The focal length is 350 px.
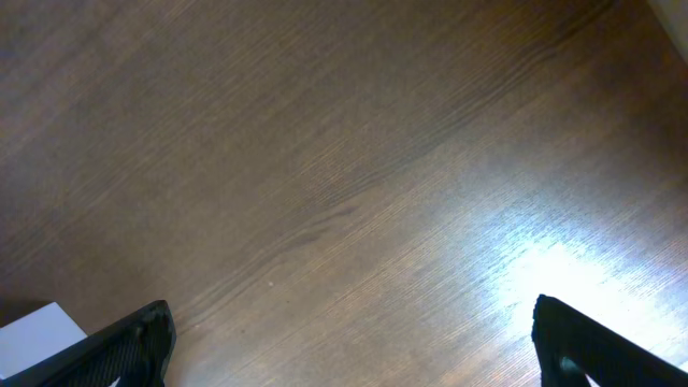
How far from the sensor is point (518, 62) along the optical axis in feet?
1.204

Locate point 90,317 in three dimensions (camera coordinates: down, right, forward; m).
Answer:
(0.144, -0.286, 0.396)

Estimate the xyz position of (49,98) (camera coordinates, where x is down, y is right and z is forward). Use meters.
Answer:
(-0.101, -0.312, 0.370)

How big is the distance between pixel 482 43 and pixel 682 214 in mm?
294

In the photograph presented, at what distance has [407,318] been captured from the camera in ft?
1.301

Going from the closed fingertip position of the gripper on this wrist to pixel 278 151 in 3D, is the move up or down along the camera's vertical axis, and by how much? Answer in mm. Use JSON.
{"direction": "up", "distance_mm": 79}

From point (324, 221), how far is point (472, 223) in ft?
0.537

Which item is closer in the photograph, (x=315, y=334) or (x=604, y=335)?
(x=604, y=335)

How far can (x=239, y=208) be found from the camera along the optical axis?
382 mm

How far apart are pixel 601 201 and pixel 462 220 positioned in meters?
0.156

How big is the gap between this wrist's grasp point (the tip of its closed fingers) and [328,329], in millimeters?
327

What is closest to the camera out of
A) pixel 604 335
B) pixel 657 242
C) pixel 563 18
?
pixel 604 335

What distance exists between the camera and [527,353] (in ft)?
1.318

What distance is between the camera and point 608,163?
37.8 centimetres

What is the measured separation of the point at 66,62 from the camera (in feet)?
1.202

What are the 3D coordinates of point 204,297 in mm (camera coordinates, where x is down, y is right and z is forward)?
(119, -154, 393)

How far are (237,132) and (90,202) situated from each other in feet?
0.595

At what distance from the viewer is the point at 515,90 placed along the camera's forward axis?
1.214ft

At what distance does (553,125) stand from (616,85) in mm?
78

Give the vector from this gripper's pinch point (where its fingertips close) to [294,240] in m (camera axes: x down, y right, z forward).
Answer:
(0.018, -0.052, 0.292)

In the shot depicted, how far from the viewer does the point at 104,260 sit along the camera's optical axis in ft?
1.275

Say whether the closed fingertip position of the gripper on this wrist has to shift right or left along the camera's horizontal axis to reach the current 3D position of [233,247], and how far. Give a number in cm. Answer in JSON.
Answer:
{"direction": "left", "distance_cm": 11.9}

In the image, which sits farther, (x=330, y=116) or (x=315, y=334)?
(x=315, y=334)

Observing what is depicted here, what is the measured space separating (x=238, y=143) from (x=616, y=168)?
41.4 centimetres

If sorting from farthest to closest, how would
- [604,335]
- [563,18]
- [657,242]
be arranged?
[657,242] → [563,18] → [604,335]

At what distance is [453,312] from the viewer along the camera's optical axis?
0.396 meters
